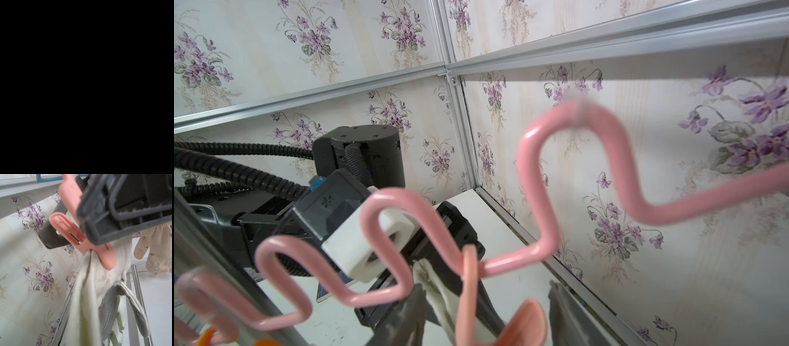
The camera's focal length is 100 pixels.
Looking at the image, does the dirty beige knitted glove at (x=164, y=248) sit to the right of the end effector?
yes
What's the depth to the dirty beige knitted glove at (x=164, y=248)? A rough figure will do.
Estimated at 25 centimeters.
